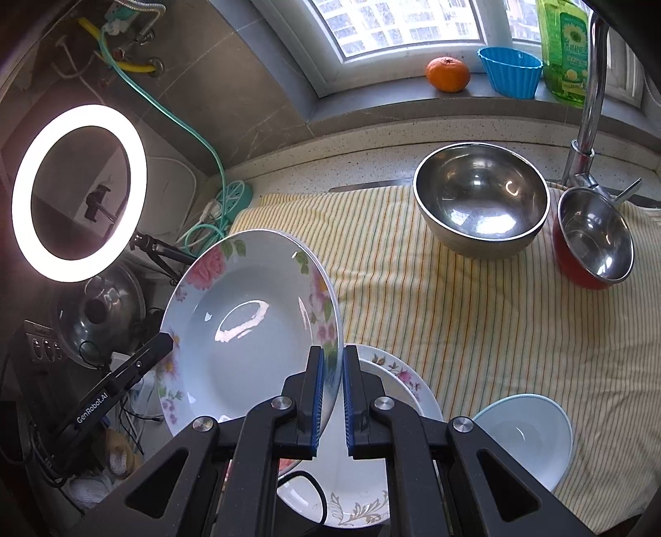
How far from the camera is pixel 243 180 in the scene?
0.59m

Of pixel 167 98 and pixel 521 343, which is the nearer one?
pixel 521 343

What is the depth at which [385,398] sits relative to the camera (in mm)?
79

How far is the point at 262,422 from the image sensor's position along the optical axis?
66mm

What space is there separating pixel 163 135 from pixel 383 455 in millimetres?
728

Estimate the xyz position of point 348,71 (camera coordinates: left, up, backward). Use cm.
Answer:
(-3.2, 43.9, -38.1)

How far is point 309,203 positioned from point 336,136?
159 mm

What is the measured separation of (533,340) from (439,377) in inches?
4.22

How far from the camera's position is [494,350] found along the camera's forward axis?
20.9cm

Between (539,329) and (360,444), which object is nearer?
(360,444)

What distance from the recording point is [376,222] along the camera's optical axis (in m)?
0.33

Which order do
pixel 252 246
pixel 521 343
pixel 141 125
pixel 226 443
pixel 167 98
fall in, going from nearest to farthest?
1. pixel 226 443
2. pixel 252 246
3. pixel 521 343
4. pixel 167 98
5. pixel 141 125

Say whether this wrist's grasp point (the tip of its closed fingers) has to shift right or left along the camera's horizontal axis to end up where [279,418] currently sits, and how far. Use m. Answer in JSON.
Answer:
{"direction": "left", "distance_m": 0.017}

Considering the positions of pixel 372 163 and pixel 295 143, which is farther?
pixel 295 143

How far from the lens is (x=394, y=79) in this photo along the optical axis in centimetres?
37.2

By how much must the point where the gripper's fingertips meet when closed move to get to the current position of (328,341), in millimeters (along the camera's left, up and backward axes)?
(3, 7, -5)

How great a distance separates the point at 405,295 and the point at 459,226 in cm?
9.6

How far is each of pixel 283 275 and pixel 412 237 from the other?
18.8 cm

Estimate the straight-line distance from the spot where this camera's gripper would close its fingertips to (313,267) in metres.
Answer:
0.05

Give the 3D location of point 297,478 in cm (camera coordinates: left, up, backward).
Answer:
(3.8, -21.1, -22.1)

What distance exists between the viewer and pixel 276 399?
7.8 cm

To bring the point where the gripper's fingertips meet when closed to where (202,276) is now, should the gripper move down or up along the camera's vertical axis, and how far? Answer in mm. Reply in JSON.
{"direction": "up", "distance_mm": 45}

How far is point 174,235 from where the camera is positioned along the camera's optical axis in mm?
549

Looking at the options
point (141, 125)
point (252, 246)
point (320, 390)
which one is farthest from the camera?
point (141, 125)

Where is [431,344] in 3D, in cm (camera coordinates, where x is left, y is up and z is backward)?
(-10.0, -5.9, -24.1)

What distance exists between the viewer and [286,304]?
6.68 inches

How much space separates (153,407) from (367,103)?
0.79 metres
